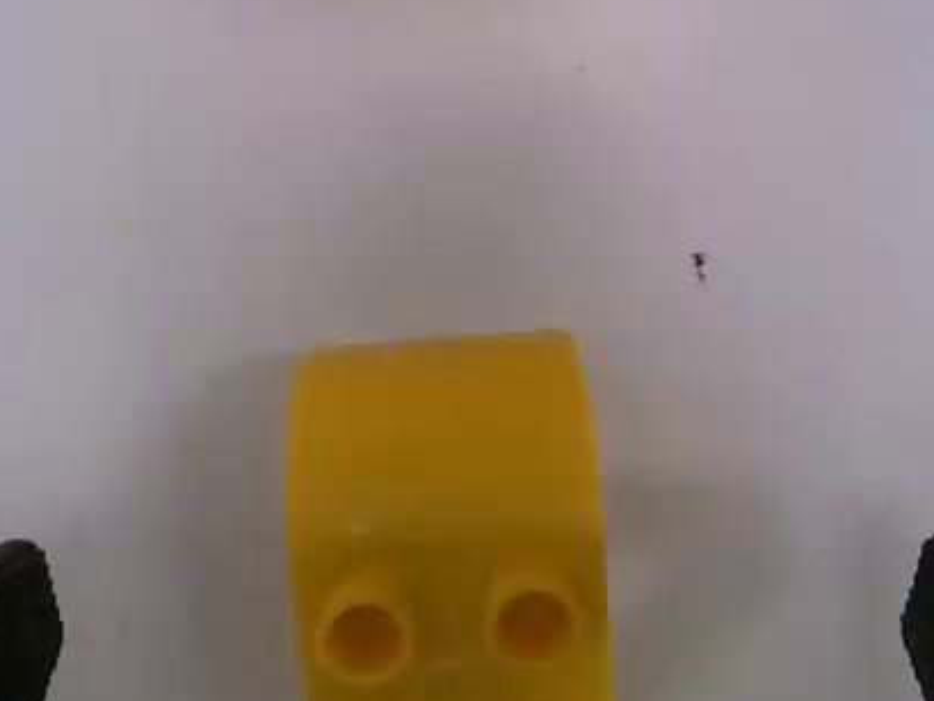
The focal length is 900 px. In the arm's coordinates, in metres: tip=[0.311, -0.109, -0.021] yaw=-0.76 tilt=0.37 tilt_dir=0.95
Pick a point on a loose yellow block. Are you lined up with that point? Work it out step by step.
Loose yellow block: at (448, 528)
Where the gripper would land: (485, 587)
Offset right in the picture ≈ -0.003 m
Offset up in the picture ≈ 0.011 m
Picture right, in the arm's axes = (cos(yaw), sin(yaw)) = (cos(-0.76), sin(-0.76)) = (0.725, -0.689)
Picture up, in the arm's axes = (-sin(yaw), cos(yaw)) = (0.689, 0.725)
Move = offset right * picture right + offset up * picture up = -0.003 * (0.725, -0.689) + 0.011 * (0.689, 0.725) = (0.005, 0.010) m
New position = tip + move = (0.311, -0.109) + (0.005, 0.010) = (0.316, -0.099) m
Length of the move = sqrt(0.005^2 + 0.010^2) = 0.011 m
Lined up (within 0.02 m)? 0.011 < 0.02, so yes
